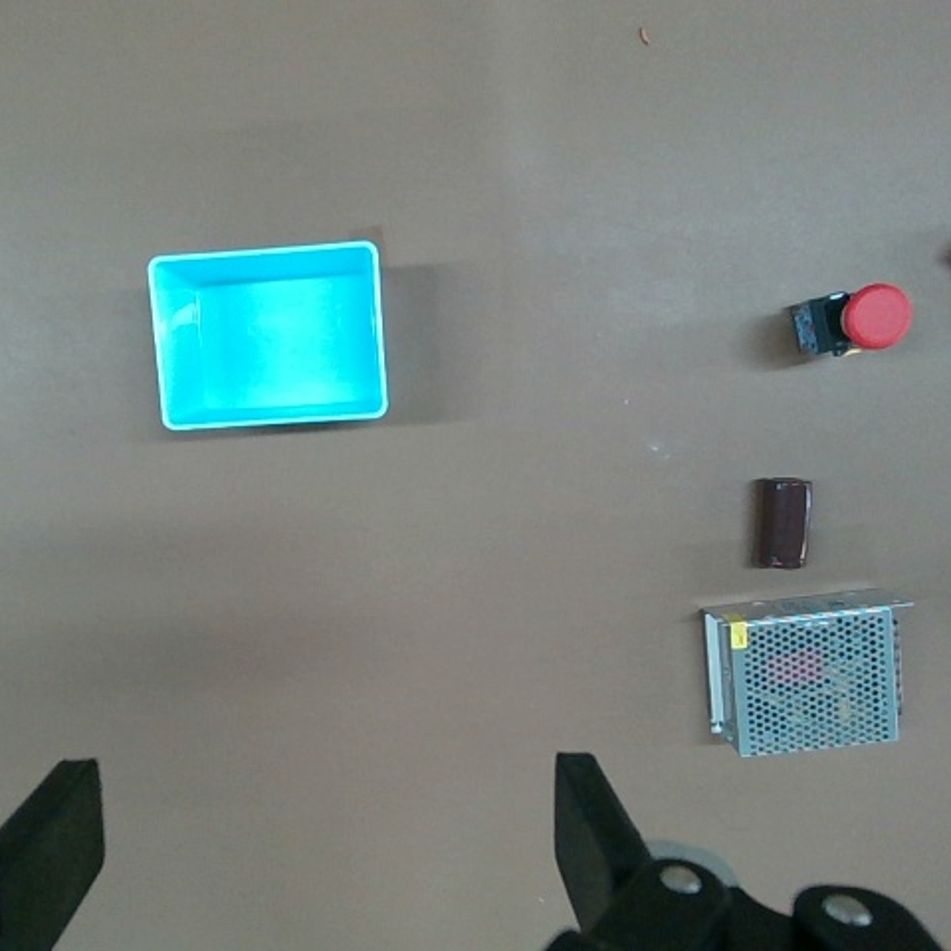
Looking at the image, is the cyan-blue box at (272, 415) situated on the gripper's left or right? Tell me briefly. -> Compared with the jaws, the cyan-blue box at (272, 415) is off to the left.
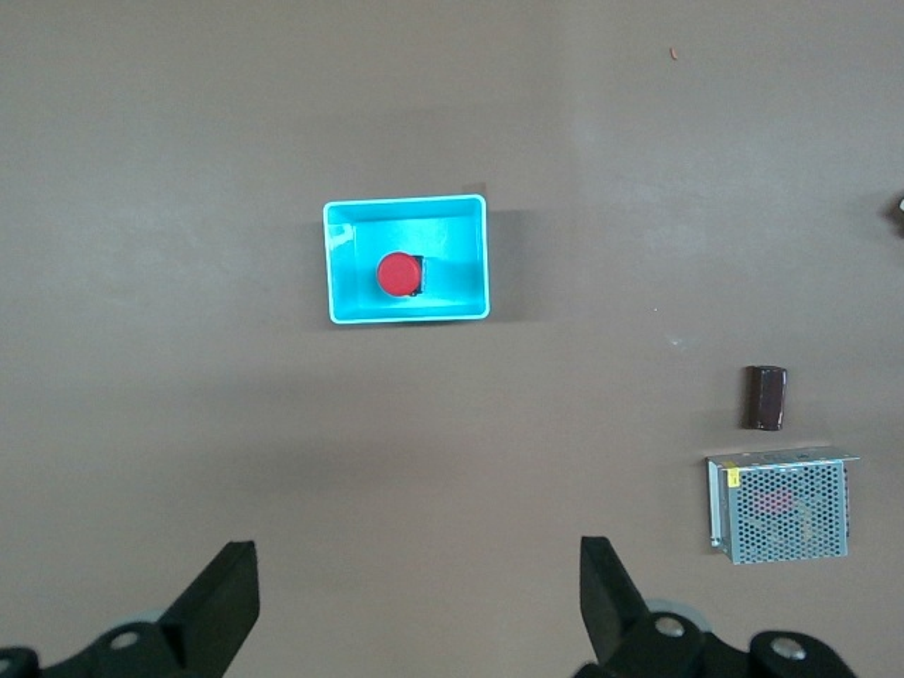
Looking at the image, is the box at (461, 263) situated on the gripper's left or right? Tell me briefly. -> Compared with the jaws, the box at (461, 263) is off to the right.
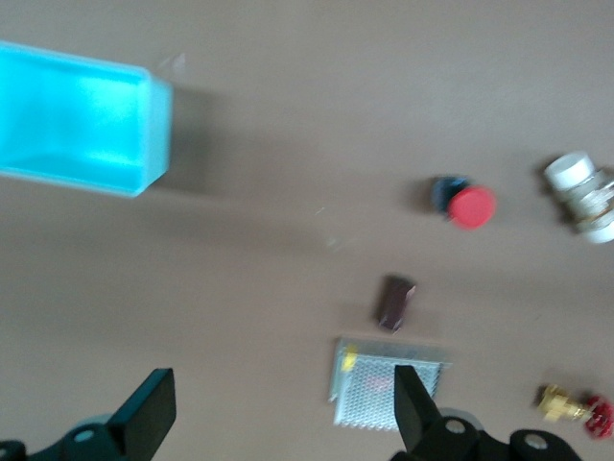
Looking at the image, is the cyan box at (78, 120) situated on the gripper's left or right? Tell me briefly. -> Compared with the jaws, the cyan box at (78, 120) is off to the left.
